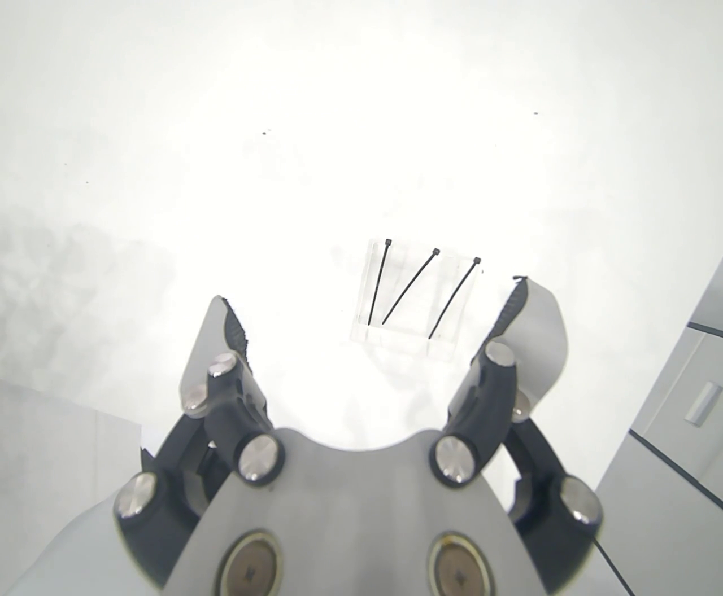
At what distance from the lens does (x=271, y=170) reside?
0.793ft

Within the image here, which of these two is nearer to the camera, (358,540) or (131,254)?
(358,540)

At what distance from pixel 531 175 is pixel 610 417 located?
0.258m

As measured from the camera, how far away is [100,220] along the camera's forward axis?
264 millimetres

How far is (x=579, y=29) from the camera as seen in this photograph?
0.201 m

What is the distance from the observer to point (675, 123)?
0.692 feet

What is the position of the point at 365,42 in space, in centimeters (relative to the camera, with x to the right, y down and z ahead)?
(-1.1, -20.2, 21.3)

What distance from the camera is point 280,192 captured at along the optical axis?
0.806ft

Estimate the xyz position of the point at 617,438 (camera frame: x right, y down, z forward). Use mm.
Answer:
(248, 164, 261)

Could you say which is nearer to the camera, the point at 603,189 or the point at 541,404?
the point at 603,189

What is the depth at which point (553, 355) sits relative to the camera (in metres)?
0.083

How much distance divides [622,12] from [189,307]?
0.477 m

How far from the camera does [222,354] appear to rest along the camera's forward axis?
0.089 metres

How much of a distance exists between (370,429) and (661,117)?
402mm

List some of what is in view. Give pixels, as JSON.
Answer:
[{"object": "clear holder", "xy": [404, 339]}]

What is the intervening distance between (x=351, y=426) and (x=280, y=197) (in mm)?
261

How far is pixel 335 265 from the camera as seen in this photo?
0.257m
